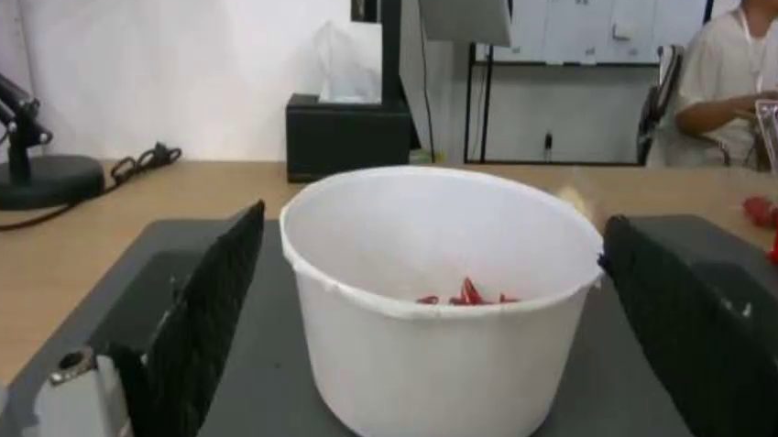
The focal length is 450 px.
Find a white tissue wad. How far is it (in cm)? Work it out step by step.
Position in the image: (351, 47)
Edges: (321, 62), (381, 62)
Span in pixels = 381 − 321 = 60 px
Real span ≈ 9.9 cm
Distance from the camera = focal length × real span / span in pixels = 450 × 9.9 / 60 = 74.2 cm
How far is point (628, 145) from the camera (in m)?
3.272
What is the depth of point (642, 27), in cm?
293.0
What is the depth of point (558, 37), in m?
2.844
